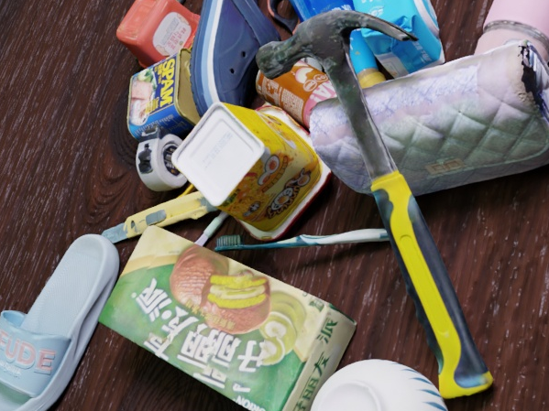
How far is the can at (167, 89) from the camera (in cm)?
101.6
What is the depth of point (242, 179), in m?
0.760
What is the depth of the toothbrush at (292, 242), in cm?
79.5
